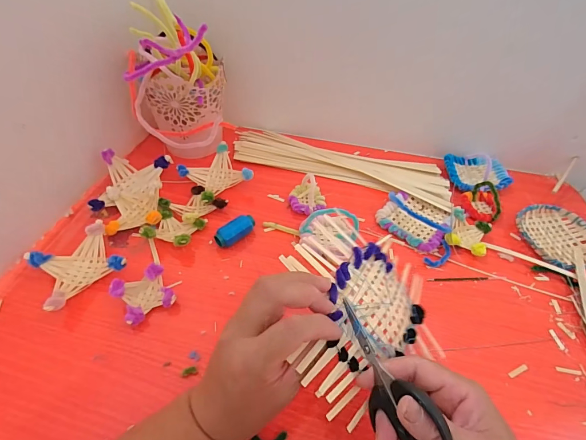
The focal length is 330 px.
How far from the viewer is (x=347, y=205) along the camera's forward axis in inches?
19.80

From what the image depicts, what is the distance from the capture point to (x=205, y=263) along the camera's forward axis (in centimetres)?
42.8

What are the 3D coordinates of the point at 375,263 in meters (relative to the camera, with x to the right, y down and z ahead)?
(0.075, 0.039, 0.304)

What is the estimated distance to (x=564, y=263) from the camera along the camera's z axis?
440 mm

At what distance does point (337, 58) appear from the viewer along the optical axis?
2.048 feet

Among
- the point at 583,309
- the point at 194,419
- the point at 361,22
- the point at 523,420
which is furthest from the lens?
the point at 361,22

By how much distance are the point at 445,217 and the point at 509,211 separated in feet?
0.346

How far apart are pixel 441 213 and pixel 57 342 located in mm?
500

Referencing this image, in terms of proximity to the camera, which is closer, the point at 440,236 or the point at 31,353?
the point at 31,353

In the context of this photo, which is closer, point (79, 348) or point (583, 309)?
point (79, 348)

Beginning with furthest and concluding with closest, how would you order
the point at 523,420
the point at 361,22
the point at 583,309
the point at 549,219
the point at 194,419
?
1. the point at 361,22
2. the point at 549,219
3. the point at 583,309
4. the point at 523,420
5. the point at 194,419

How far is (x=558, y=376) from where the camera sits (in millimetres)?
350

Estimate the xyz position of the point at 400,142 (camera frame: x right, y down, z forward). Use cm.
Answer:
(19.5, -14.1, 60.2)

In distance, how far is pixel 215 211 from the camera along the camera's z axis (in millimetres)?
472

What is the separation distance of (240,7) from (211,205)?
1.300 feet

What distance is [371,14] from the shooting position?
582 millimetres

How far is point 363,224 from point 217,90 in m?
0.286

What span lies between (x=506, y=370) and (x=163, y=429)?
1.105ft

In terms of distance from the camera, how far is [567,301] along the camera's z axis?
406 mm

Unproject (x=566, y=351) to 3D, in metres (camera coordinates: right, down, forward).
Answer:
(0.305, 0.146, 0.369)

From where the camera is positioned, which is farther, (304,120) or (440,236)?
(304,120)

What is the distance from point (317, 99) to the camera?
65.2 cm

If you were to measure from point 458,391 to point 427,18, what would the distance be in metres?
0.566
